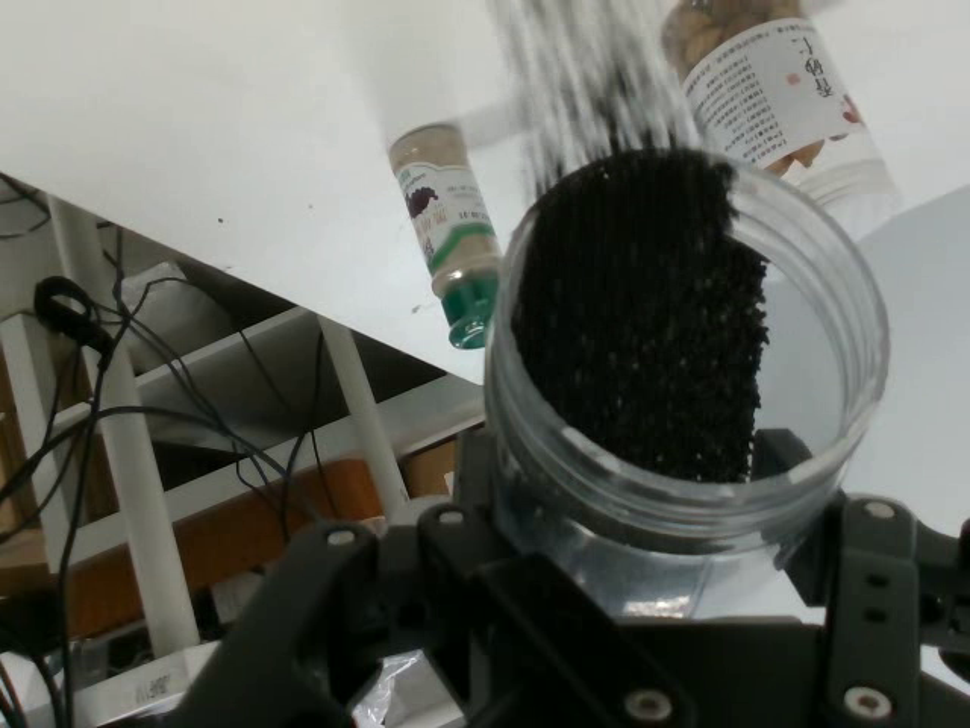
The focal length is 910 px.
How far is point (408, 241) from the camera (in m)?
0.547
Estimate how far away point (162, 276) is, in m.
1.418
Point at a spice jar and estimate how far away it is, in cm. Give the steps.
Position in the image: (429, 158)
Edge pixels: (422, 247), (489, 224)
Size in pixels = √((489 − 422)² + (247 − 224)²) = 71 px
Actual size ≈ 3.3 cm
Depth = focal length × actual size / size in pixels = 910 × 3.3 / 71 = 42.3 cm
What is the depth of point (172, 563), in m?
0.811
